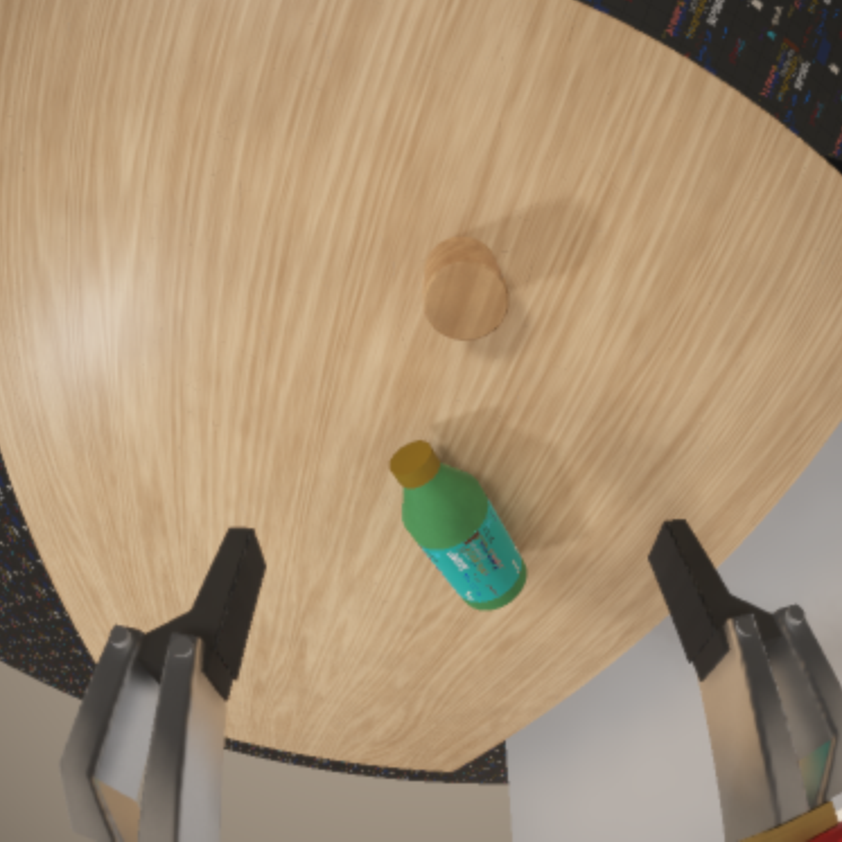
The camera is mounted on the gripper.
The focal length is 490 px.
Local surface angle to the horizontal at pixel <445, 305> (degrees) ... 0
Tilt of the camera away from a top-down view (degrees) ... 36
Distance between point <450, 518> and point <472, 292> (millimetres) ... 147
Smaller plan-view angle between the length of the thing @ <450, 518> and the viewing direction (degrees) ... 28
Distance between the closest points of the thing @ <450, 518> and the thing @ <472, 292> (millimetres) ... 85
